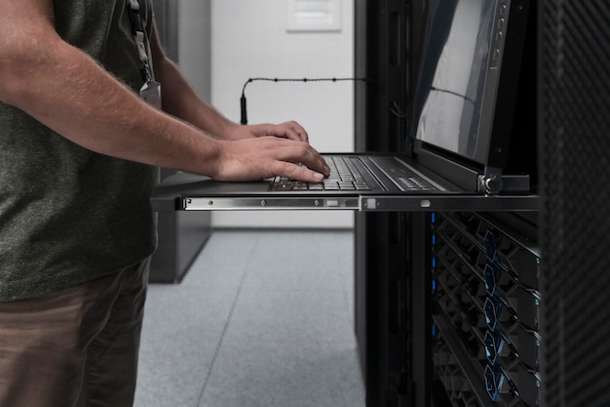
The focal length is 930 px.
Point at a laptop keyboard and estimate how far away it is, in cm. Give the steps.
Position in the image: (332, 182)
Edge pixels: (272, 186), (364, 176)
Span in the image = √((364 − 272)² + (186 − 176)²) = 93 px
Actual span ≈ 15.1 cm
Distance from the camera = focal length × actual span ÷ span in the image = 930 × 15.1 ÷ 93 = 151.0 cm
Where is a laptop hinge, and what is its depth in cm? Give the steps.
Position in the image: (502, 182)
Edge pixels: (478, 181), (529, 184)
Span in the image = √((529 − 478)² + (184 − 181)²) = 51 px
Actual span ≈ 7.4 cm
Distance from the camera = focal length × actual span ÷ span in the image = 930 × 7.4 ÷ 51 = 134.9 cm
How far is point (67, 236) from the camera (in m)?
1.51
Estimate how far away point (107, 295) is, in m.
1.61
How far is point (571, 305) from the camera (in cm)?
85.6
